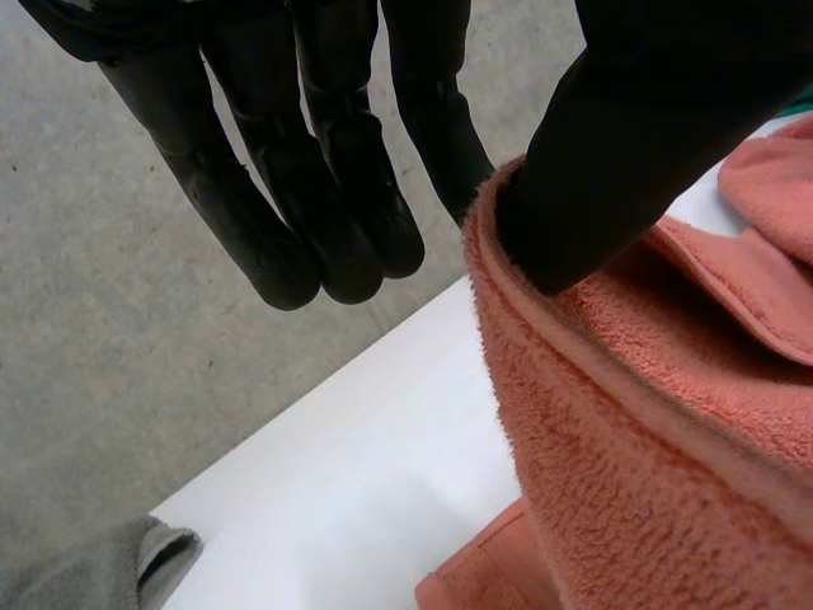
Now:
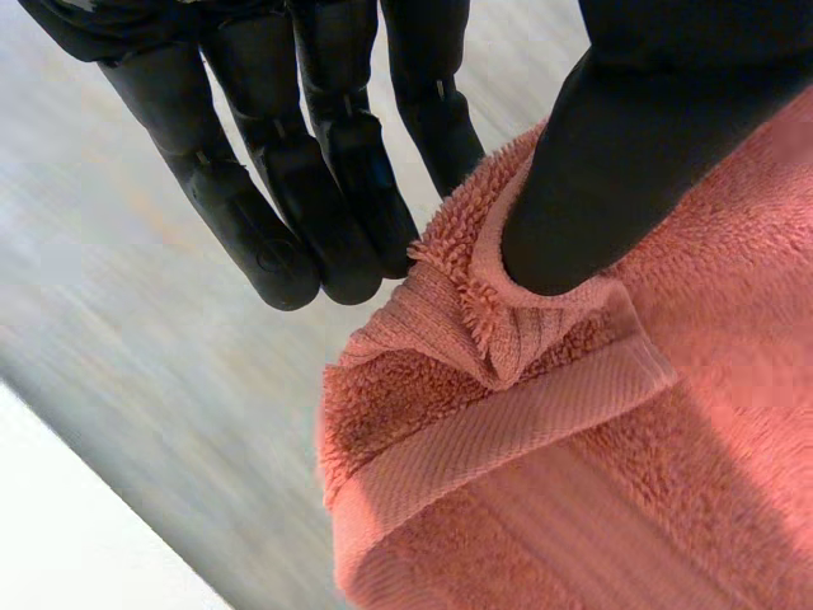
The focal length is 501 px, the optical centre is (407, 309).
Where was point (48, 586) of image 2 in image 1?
out of view
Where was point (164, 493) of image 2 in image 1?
out of view
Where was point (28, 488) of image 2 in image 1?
out of view
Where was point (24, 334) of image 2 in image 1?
out of view
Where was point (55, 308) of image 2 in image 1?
out of view
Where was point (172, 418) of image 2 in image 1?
out of view
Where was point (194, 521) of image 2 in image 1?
out of view
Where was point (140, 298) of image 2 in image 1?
out of view
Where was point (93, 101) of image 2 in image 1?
out of view
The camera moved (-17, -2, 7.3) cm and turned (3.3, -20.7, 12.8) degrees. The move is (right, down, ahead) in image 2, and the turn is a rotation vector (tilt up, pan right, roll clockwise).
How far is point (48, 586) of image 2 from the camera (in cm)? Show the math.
In image 1: out of view, so can't triangulate
Depth ≈ 44.7 cm
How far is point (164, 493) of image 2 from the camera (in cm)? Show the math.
In image 1: out of view, so can't triangulate
Depth ≈ 48.1 cm
